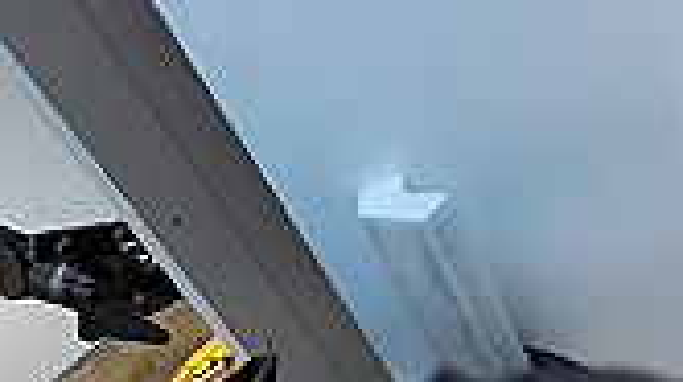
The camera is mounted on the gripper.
how far away is the point at (55,269) from the point at (125,264)
Measure in centimeters. Number only. Answer: 5.7
Between the point at (137,260) and the point at (113,306), what's the distance, in centimeters? Number only. Answer: 5.0
Determine whether the point at (55,269) is located at a distance greater than 50cm from the camera. Write 1 for yes and 0 for no. Answer: 0
